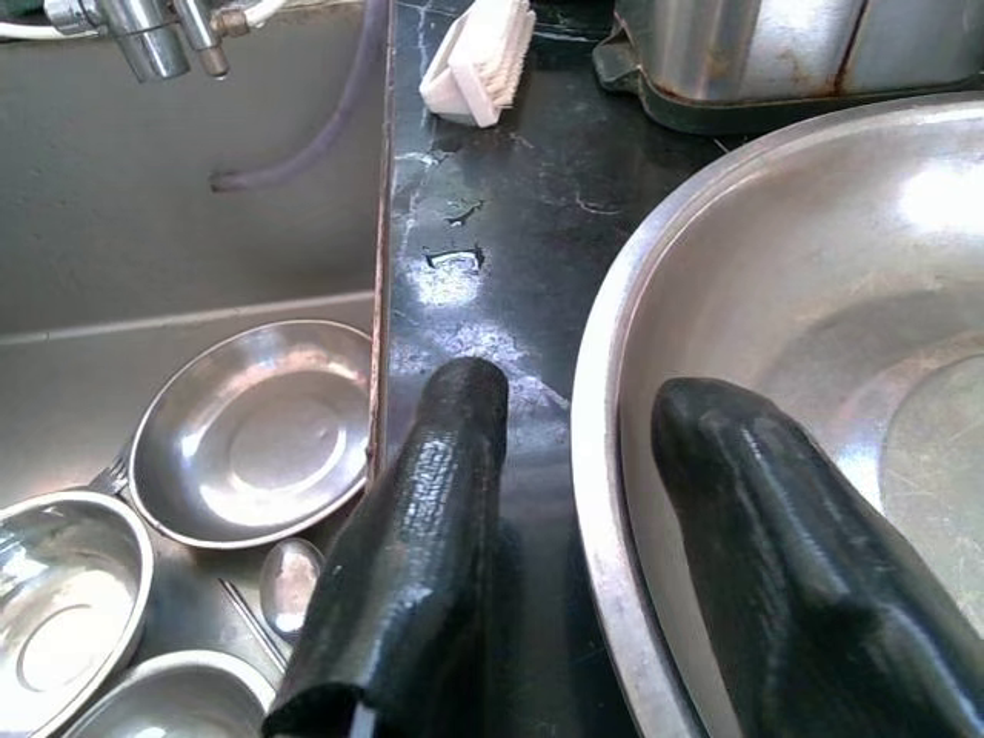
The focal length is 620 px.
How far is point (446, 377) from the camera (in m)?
0.096
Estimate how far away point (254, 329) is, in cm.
44.0
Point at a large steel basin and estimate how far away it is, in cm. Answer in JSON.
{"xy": [800, 386], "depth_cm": 13.6}
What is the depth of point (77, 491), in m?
0.362
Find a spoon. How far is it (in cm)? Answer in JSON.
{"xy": [288, 577], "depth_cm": 33.7}
